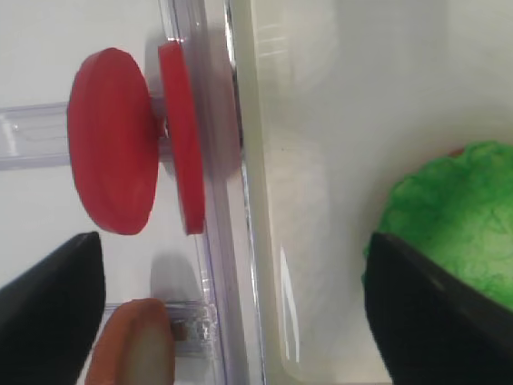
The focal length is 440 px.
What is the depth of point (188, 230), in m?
0.17
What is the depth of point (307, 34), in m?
0.22
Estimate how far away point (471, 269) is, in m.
0.22
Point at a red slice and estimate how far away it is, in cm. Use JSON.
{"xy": [113, 133], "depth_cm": 17.9}
